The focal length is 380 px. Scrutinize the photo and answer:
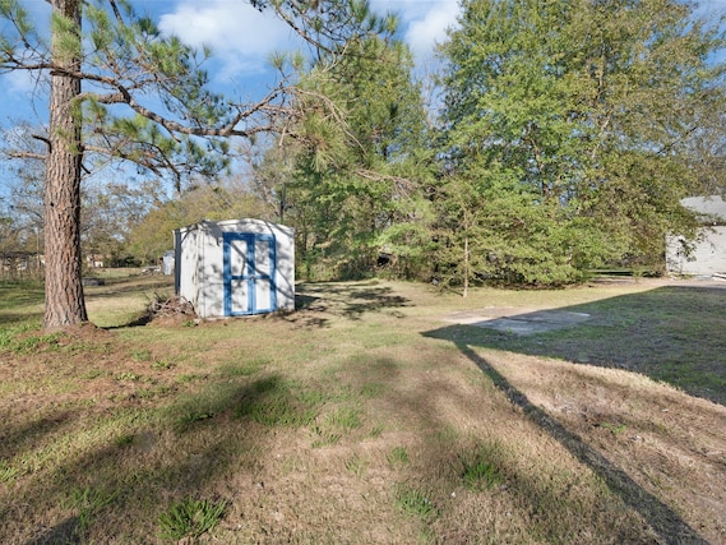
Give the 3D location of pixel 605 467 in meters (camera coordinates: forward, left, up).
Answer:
(2.28, -1.43, -1.15)

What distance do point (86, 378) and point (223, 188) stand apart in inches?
142

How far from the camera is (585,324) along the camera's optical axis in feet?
22.6

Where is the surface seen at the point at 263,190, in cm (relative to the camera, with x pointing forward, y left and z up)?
(2052, 545, 446)

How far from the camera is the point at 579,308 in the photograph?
9.00 m

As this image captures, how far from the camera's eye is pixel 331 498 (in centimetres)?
198

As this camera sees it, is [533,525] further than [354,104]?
No

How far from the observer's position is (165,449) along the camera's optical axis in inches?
93.6

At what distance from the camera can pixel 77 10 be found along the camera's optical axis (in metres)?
4.08

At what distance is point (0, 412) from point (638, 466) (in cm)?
443

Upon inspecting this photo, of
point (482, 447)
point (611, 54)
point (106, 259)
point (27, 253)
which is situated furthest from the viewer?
point (106, 259)

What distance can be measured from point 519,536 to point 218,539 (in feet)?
4.43

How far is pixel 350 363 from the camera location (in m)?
4.37

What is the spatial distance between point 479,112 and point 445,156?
6.32 feet

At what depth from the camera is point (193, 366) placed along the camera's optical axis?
4240 mm

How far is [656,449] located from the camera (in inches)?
97.8

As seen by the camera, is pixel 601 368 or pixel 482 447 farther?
pixel 601 368

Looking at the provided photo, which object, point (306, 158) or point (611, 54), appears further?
point (611, 54)

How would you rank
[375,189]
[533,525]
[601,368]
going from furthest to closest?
[375,189] > [601,368] > [533,525]

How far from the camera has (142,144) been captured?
13.3 ft

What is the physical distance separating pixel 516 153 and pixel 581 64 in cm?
376

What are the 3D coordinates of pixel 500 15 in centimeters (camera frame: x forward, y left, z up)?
(1365, -491, 917)

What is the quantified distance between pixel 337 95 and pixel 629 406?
396 cm
